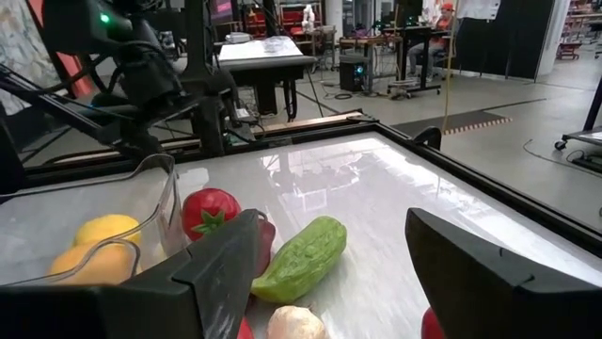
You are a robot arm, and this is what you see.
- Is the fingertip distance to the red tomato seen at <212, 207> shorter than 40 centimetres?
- Yes.
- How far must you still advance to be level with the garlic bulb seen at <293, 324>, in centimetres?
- 6.1 centimetres in the pointing direction.
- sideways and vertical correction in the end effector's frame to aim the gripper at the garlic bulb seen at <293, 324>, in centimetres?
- The gripper should go 1.7 centimetres left and 11.2 centimetres down.
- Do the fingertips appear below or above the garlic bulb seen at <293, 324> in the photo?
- The fingertips appear above the garlic bulb seen at <293, 324> in the photo.
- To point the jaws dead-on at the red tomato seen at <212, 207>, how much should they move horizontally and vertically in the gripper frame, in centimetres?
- To center the red tomato seen at <212, 207> on the tool axis, the gripper moves 10.5 centimetres left and 8.9 centimetres down.
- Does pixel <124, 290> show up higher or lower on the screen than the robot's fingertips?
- In the 2D image, pixel <124, 290> appears lower than the robot's fingertips.
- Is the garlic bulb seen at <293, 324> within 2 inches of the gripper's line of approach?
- No.
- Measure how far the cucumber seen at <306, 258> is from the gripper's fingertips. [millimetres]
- That's about 164 millimetres.
